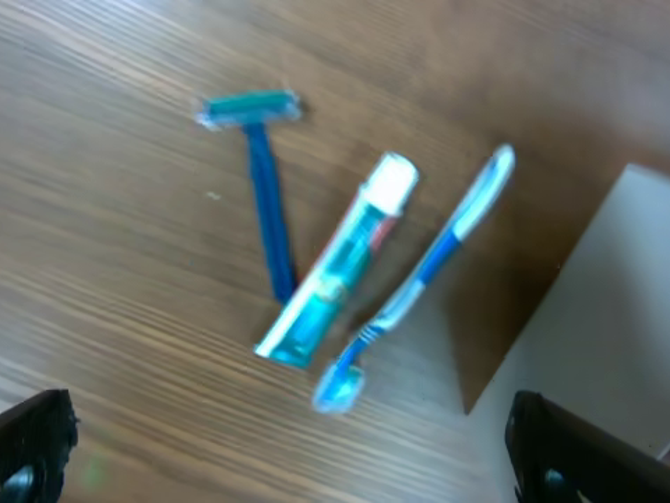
In this image, the depth of the razor seen at <261, 169> is roughly 23 cm.
The camera's distance to the point at <652, 126> comes out to 23 cm.
The distance from the camera to the point at <335, 445> is 33 cm.
As the crow flies, the razor seen at <261, 169> to the point at <187, 417> is 19 cm.
Going straight from the point at <471, 259> to the point at <144, 190> covers 18 cm.
For the point at <187, 417> versus the point at <211, 189>, closer to the camera is the point at <211, 189>.
Relative to the camera, the point at <471, 259> sits at a depth of 26 cm.
The vector from the point at <602, 317> to the point at <211, 189> has a length of 20 cm.
